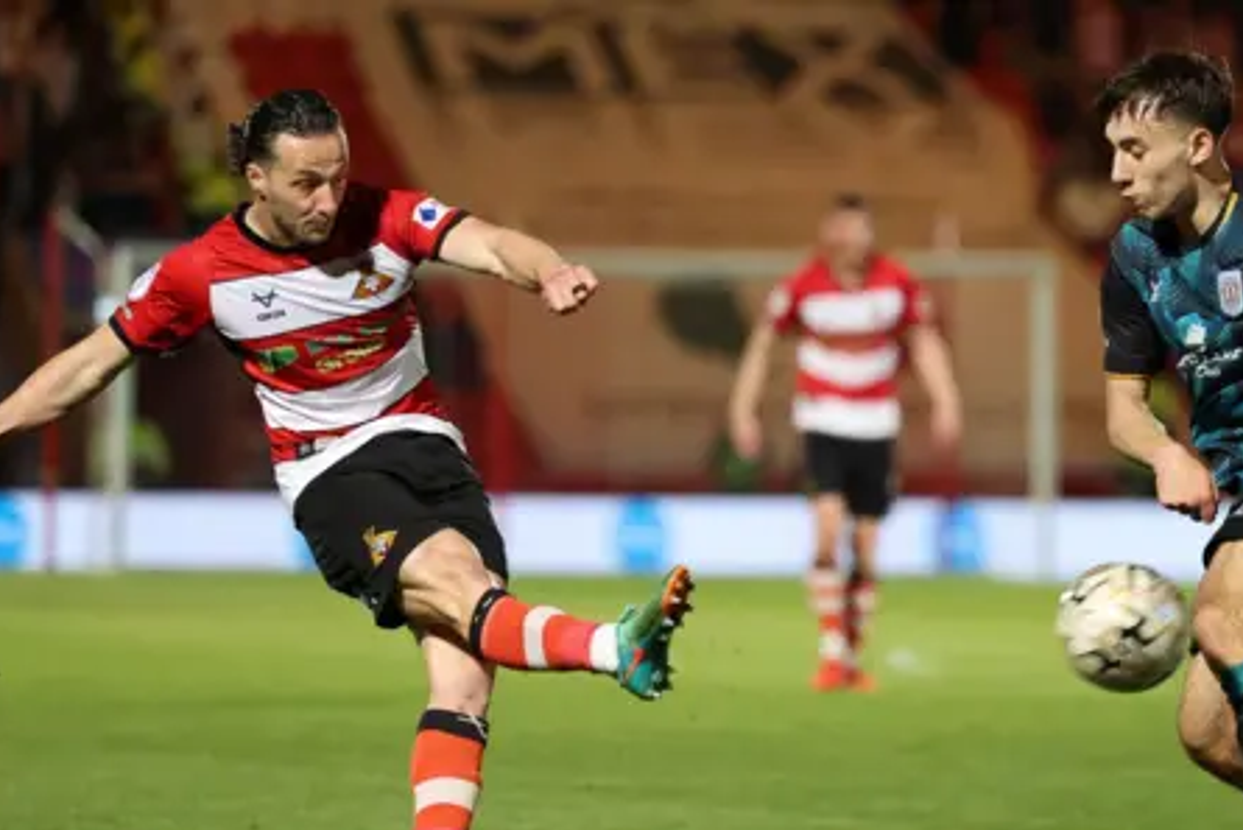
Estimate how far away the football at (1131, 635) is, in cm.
1348.4
